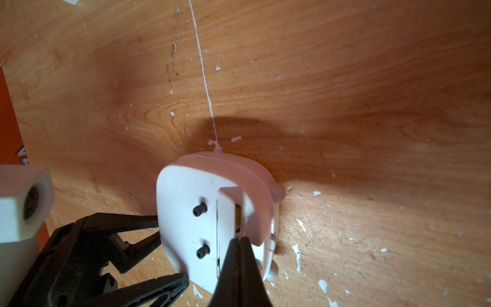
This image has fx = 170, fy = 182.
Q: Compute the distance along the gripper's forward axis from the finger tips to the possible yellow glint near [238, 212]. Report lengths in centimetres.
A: 0.8 cm
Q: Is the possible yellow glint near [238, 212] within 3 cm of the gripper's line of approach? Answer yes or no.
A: Yes
